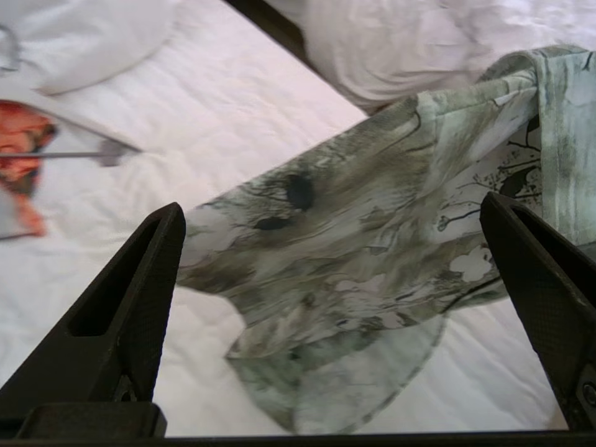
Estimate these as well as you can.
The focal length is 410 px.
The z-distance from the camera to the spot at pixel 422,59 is 1235 millimeters.
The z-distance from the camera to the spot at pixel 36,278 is 585 millimeters.
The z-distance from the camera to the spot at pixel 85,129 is 748 millimeters.
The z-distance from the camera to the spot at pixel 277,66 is 998 millimeters.
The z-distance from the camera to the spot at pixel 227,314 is 619 millimeters.
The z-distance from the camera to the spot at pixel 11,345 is 525 millimeters.
